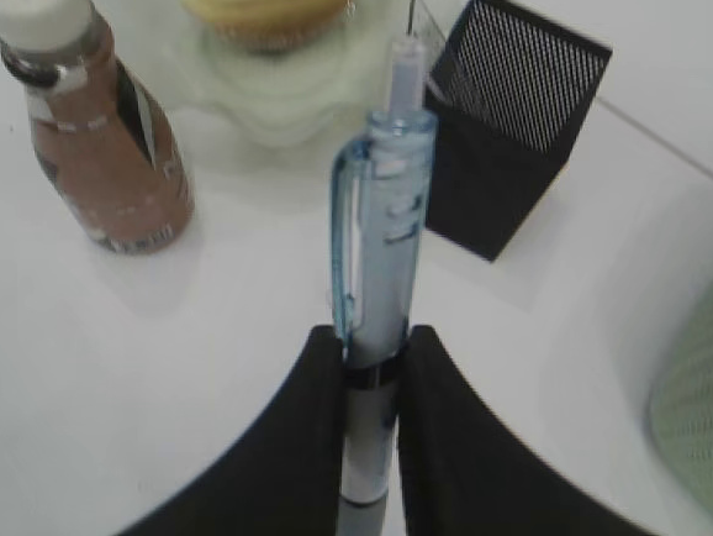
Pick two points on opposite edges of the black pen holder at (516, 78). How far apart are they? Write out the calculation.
Physical span ≈ 12.8 cm
Edges: (443, 235), (545, 18)
Span in pixels = √((545 − 443)² + (235 − 18)²) = 240 px
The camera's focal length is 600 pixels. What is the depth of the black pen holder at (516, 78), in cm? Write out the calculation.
Depth = focal length × physical span ÷ span in pixels = 600 × 12.8 ÷ 240 = 32.0 cm
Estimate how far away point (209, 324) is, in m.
0.321
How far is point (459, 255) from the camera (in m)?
0.354
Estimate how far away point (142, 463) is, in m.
0.289
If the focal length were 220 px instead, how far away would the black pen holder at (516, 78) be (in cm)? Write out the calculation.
Depth = focal length × physical span ÷ span in pixels = 220 × 12.8 ÷ 240 = 11.7 cm
